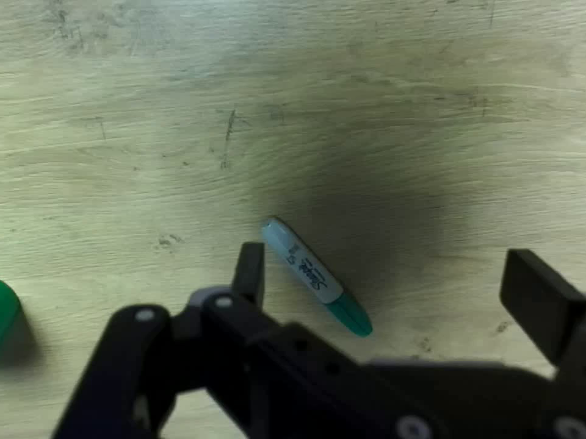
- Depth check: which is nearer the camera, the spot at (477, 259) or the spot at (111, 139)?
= spot at (111, 139)
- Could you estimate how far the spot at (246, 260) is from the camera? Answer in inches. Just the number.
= 5.5
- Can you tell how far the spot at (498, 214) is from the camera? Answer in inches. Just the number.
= 13.9
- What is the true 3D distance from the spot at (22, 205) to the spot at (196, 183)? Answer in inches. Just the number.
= 5.0
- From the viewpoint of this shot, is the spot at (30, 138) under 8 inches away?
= nope
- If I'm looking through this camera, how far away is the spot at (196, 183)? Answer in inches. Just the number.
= 12.8
